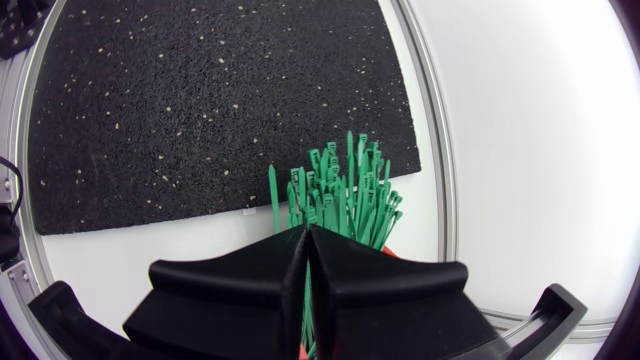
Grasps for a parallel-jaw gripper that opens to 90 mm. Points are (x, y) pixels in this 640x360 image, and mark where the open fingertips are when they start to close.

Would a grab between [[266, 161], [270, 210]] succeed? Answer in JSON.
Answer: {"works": true}

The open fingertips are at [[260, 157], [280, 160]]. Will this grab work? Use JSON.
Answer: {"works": false, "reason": "misses"}

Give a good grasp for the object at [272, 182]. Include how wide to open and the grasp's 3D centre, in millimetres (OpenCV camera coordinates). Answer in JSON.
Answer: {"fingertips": [[255, 182], [281, 185]], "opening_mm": 29, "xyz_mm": [-44, 16, 236]}

